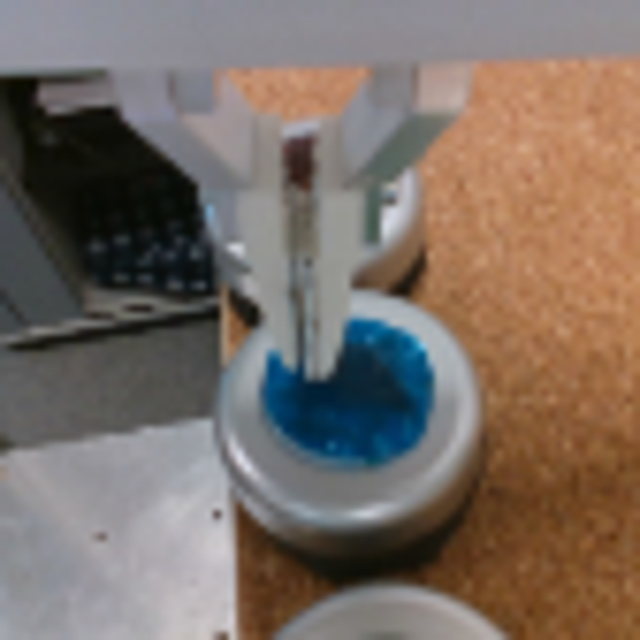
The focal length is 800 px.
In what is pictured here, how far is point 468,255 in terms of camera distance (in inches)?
10.50

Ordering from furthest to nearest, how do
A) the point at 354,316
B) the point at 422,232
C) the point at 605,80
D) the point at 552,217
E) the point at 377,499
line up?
the point at 605,80
the point at 552,217
the point at 422,232
the point at 354,316
the point at 377,499

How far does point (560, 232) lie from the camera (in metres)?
0.27

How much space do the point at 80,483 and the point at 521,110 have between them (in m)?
0.55

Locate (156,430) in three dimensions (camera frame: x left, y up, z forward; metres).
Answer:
(0.156, -0.100, 0.731)

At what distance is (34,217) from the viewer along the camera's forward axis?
157.7 cm

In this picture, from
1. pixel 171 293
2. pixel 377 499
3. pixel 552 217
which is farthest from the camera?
pixel 171 293

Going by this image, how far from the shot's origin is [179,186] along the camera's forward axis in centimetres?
184.4

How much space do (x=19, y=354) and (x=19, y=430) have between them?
0.20 metres

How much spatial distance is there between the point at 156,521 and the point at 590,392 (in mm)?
521

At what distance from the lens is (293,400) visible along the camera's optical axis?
189mm

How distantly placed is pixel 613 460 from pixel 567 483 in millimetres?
14

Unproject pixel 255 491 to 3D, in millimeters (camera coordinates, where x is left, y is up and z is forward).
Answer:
(17, -40, 188)

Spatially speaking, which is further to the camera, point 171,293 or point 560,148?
point 171,293

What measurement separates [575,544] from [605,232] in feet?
0.35

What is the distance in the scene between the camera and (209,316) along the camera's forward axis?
1.83m

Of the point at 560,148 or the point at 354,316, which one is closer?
the point at 354,316

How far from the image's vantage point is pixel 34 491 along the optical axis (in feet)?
2.33

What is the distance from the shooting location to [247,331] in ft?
0.85

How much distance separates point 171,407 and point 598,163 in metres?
1.51

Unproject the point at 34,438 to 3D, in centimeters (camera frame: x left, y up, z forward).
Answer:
(62.4, -25.0, 171.9)

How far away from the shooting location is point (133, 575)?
656 mm

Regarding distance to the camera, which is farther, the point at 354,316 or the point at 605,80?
the point at 605,80
